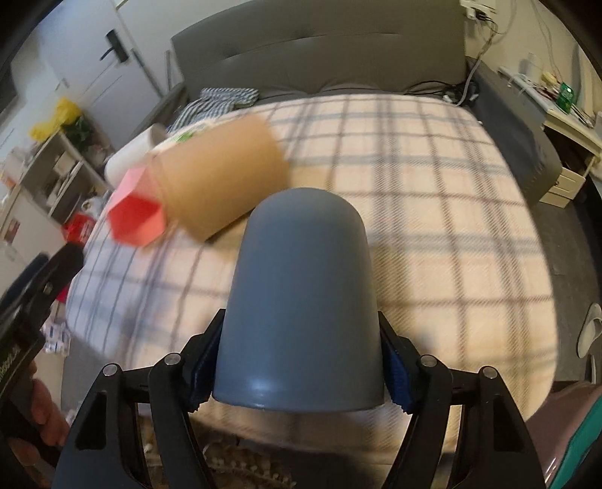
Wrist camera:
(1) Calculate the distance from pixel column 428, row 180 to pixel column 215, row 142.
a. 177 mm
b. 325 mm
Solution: a.
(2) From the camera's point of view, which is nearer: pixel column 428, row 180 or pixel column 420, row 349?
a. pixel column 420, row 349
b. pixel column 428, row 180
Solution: a.
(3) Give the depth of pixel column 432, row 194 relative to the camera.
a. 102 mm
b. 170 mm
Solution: b.
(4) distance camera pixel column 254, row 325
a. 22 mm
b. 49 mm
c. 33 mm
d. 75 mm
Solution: d.
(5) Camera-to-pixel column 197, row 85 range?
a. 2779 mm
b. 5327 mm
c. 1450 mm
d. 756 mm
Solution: d.
